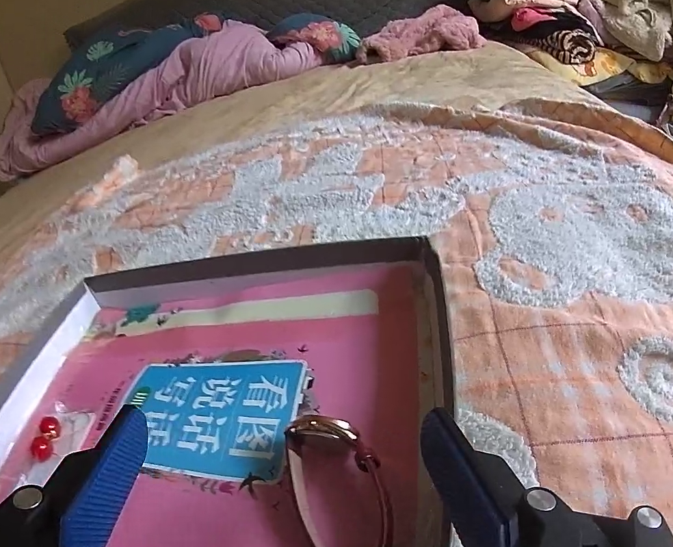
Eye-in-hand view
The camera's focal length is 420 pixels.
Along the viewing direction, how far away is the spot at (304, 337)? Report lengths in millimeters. 271
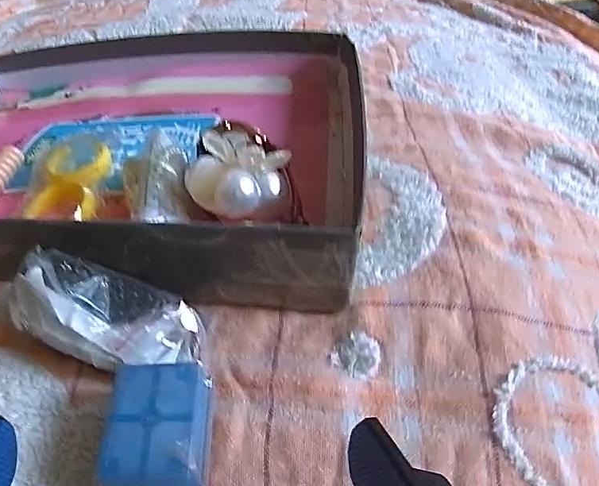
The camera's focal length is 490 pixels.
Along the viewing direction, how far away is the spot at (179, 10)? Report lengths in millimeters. 526
